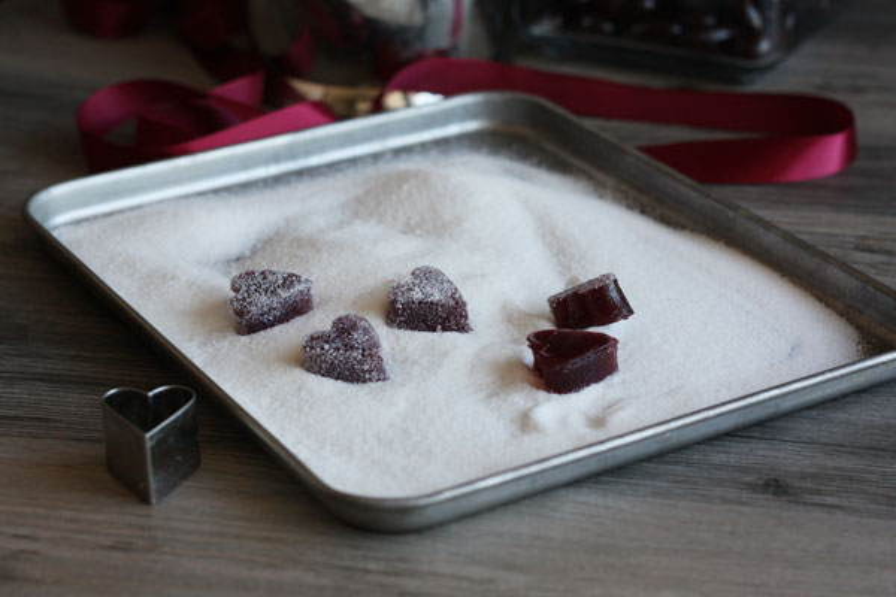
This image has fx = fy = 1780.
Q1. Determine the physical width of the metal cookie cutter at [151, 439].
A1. 2.3 cm

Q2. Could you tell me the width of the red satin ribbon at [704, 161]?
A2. 3.0 cm

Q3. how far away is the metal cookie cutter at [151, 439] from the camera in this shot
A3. 44.7 cm

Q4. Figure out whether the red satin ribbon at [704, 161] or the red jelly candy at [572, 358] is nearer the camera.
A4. the red jelly candy

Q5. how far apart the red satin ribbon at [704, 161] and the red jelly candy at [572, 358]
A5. 19.5 cm

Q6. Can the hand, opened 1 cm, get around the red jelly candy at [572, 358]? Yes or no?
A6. no

